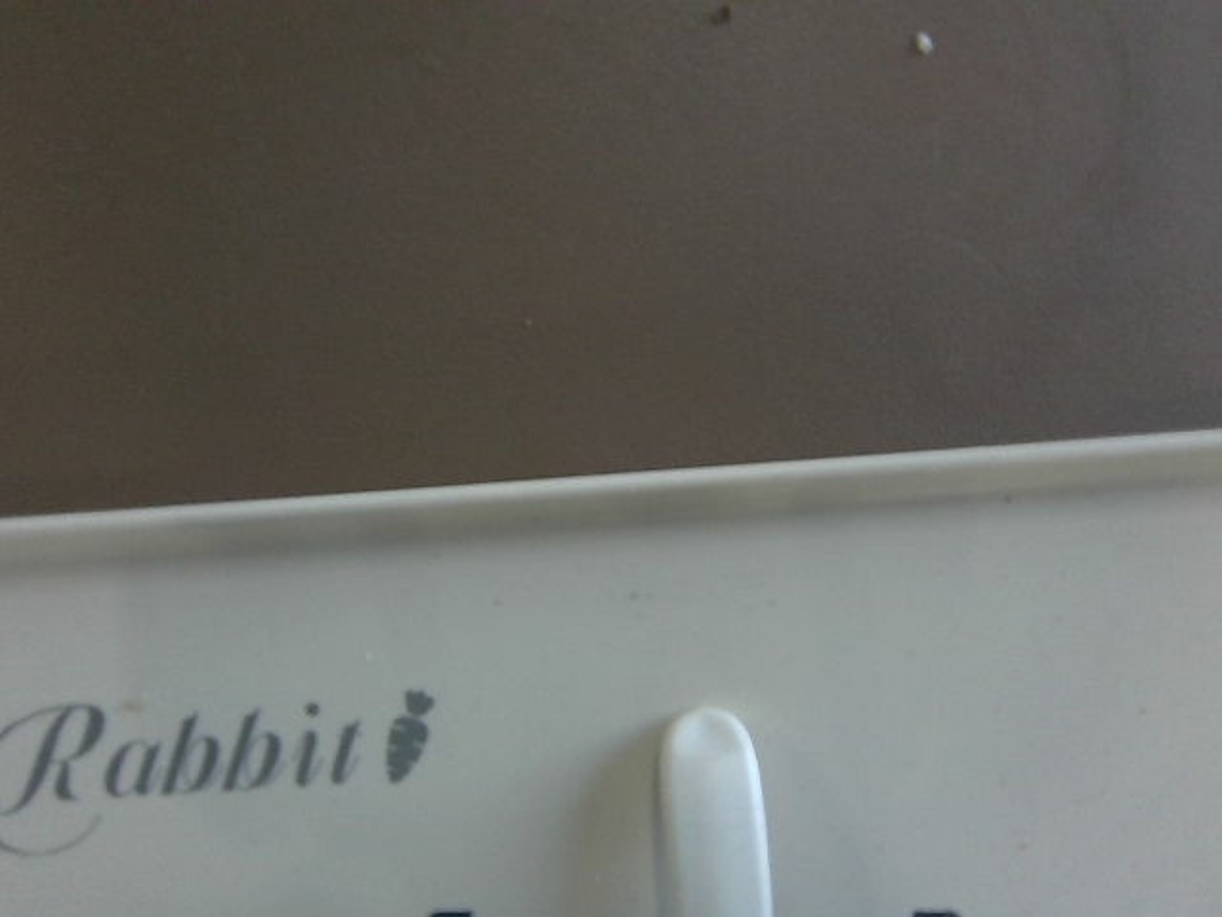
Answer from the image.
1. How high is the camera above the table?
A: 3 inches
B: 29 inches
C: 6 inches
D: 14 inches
C: 6 inches
